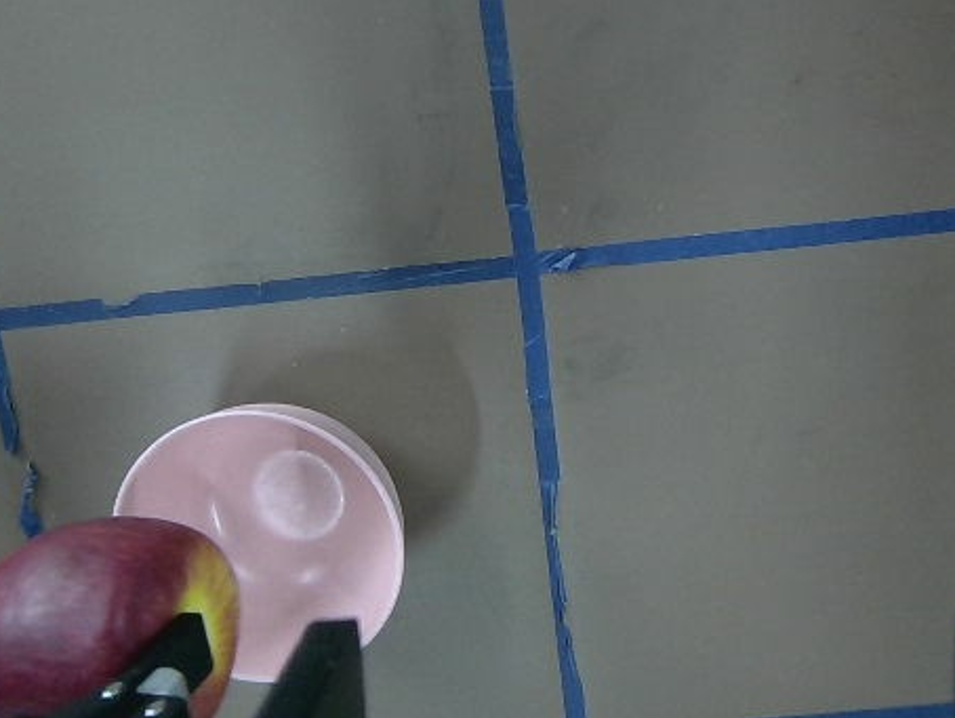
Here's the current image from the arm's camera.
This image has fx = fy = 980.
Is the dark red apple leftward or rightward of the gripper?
left

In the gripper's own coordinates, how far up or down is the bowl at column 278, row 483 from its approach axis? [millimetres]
down 63 mm

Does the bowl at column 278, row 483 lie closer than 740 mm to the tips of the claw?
yes

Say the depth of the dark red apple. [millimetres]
about 296 mm

